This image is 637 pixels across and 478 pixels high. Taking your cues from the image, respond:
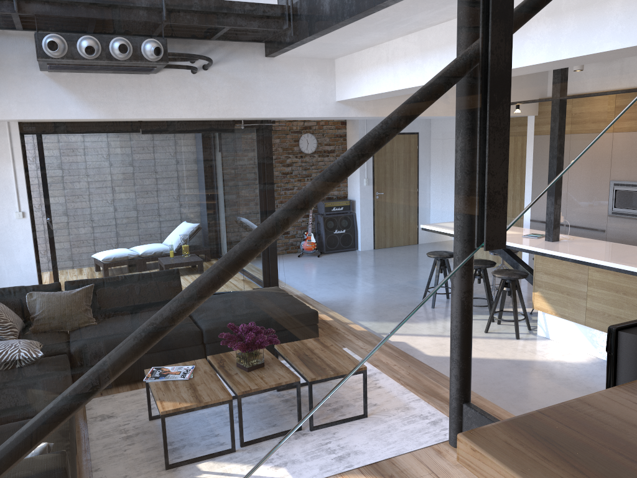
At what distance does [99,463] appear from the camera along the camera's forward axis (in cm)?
44

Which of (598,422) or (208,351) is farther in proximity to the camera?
(598,422)

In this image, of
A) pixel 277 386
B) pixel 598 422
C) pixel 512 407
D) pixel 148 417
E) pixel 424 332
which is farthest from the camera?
pixel 424 332

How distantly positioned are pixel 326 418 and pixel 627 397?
3.15 m

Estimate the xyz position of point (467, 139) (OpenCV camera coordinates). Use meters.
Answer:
(0.15, -0.11, 0.55)

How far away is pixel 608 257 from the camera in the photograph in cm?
482

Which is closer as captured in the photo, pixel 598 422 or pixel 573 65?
pixel 598 422

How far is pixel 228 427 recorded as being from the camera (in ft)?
1.59

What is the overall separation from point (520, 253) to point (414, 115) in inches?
313

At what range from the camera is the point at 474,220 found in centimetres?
56

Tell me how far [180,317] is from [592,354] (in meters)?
5.32

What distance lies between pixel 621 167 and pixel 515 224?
72.3 inches

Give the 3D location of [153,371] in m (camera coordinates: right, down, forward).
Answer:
(-0.13, 0.10, 0.45)

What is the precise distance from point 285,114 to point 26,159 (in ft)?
0.65

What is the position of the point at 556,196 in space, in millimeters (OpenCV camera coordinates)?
(2394, -514, 5550)

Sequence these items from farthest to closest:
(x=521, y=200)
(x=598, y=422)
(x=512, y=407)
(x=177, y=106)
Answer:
(x=512, y=407) > (x=521, y=200) > (x=598, y=422) > (x=177, y=106)

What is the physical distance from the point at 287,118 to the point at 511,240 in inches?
224

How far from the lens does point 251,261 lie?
0.47 metres

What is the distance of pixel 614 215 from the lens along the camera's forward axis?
651cm

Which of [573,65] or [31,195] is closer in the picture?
[31,195]

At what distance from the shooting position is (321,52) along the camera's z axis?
47 cm

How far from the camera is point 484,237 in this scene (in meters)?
0.57

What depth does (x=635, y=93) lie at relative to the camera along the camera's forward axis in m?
0.64
